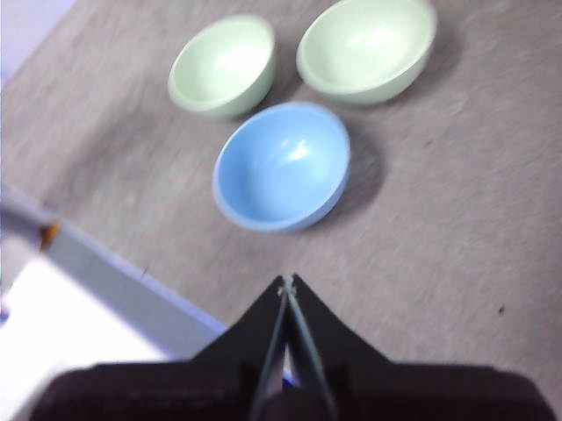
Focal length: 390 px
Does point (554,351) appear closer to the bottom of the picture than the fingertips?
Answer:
Yes.
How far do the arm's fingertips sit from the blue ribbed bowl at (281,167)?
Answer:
30.4cm.
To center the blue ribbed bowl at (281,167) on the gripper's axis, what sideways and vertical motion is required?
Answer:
Left by 0.6cm and down by 4.1cm.
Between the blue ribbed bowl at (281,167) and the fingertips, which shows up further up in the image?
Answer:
The blue ribbed bowl at (281,167).
